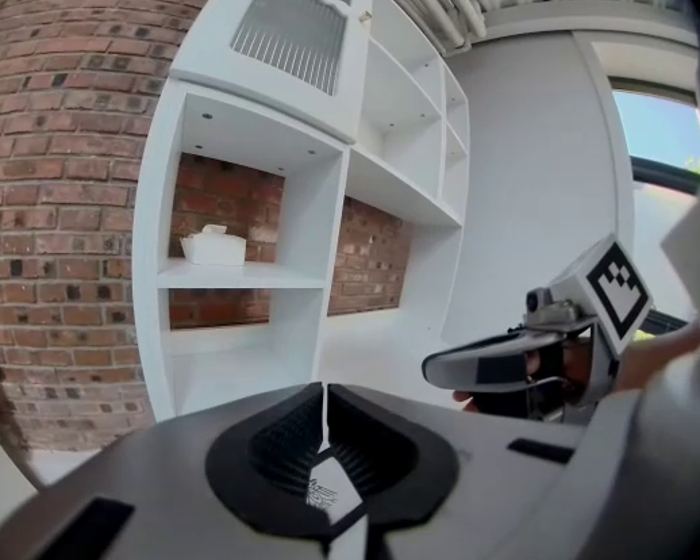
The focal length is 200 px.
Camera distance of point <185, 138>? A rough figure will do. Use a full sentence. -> Point <185, 138> appears at a camera distance of 25 cm.
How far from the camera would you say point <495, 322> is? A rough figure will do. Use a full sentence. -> From the viewpoint of this photo, point <495, 322> is 77 cm away.
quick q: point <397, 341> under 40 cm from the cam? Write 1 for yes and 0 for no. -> 0
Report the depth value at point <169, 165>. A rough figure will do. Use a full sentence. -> Seen from the camera, point <169, 165> lies at a depth of 19 cm.
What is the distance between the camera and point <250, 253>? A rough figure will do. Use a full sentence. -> From the viewpoint of this photo, point <250, 253> is 55 cm away.
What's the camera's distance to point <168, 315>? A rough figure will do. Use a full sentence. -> The estimated depth of point <168, 315> from the camera is 34 cm.
